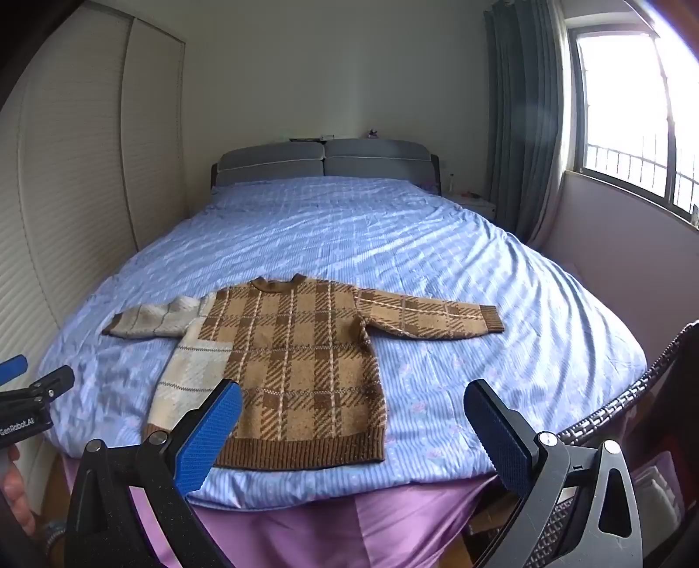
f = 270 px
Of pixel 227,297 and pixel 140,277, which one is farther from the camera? Pixel 140,277.
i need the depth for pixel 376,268 712 millimetres.
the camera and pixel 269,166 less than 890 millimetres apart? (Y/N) N.
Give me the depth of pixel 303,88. 1804 millimetres.
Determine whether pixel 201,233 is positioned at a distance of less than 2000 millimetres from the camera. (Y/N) Y.
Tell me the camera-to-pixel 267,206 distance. 1403 millimetres.
